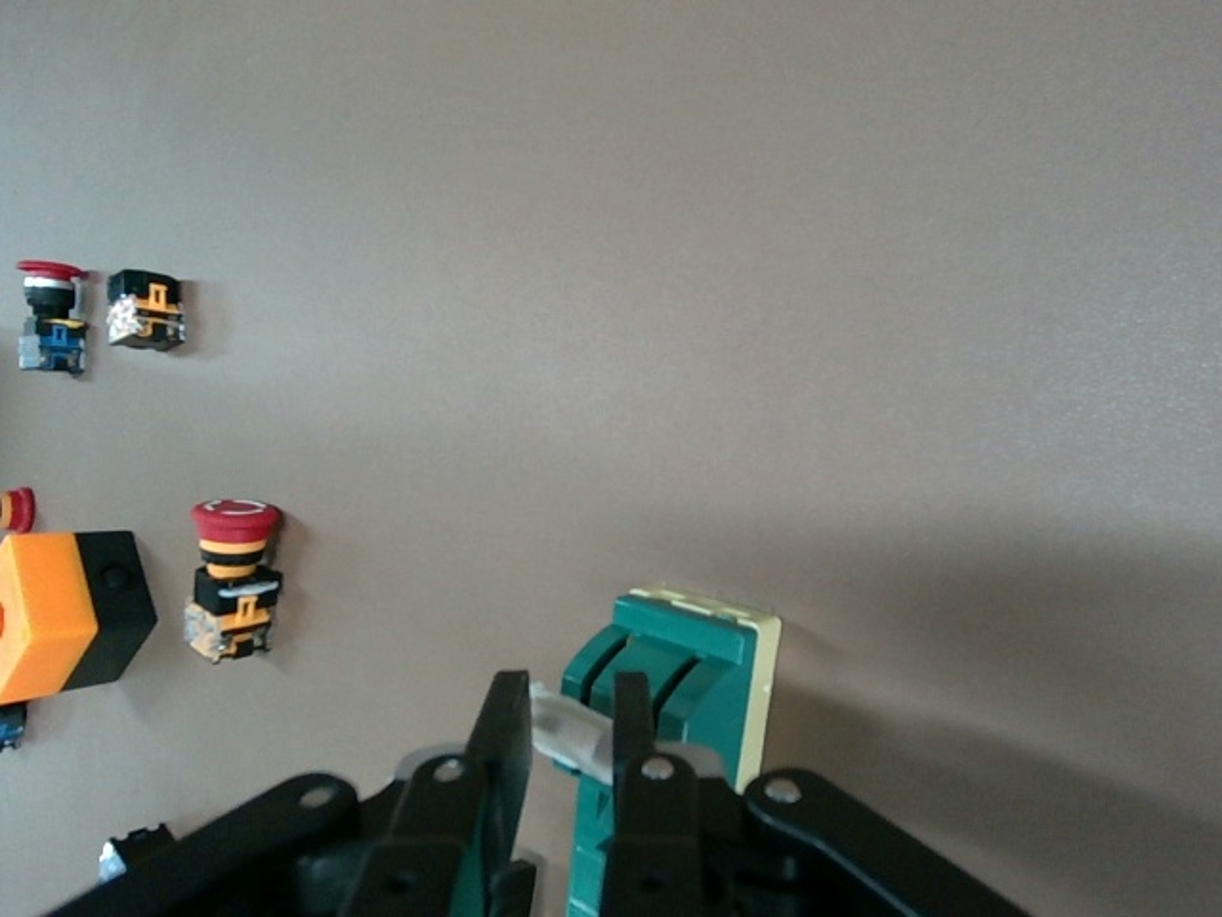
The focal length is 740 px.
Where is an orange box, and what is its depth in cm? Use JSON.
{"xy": [67, 612], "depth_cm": 41.9}
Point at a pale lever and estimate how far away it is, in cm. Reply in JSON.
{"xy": [568, 730], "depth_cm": 17.6}
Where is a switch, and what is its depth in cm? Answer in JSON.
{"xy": [676, 690], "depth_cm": 18.9}
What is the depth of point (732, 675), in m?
0.20
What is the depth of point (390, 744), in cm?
31.8
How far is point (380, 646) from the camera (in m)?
0.32
